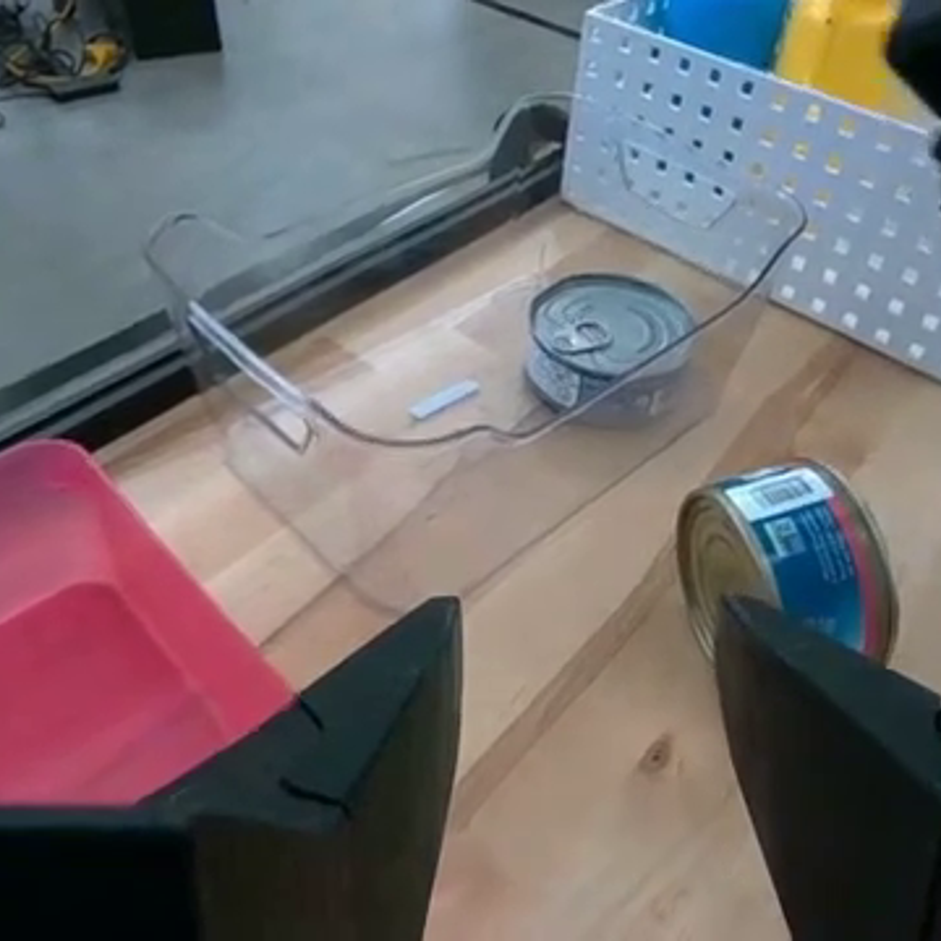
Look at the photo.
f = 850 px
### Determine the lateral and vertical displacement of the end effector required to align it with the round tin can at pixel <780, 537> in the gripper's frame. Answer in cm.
7.5cm right and 5.7cm down

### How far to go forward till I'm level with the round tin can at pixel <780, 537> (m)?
0.157m

